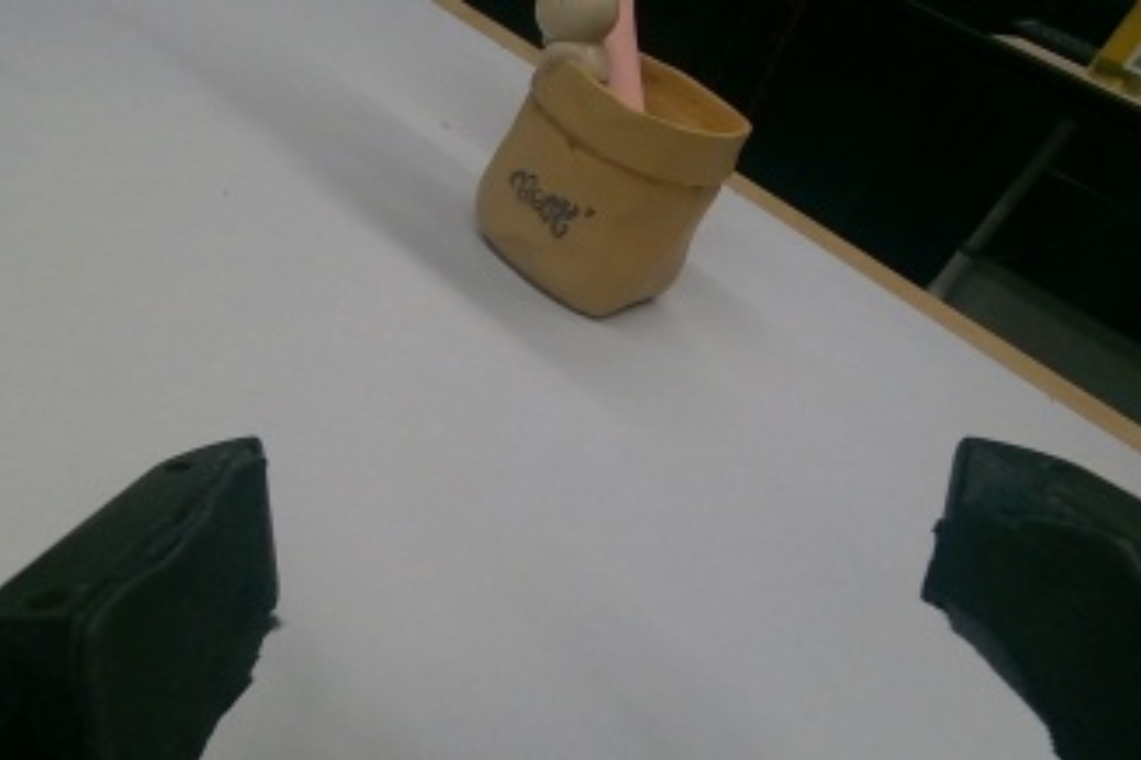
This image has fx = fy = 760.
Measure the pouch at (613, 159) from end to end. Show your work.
Real size ≈ 10.2 cm
Endpoints: (544, 289), (664, 64)
Size in the image = √((664 - 544)² + (289 - 64)²) = 255 px
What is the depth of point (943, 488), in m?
0.28
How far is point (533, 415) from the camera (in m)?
0.23
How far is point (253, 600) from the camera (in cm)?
8.1
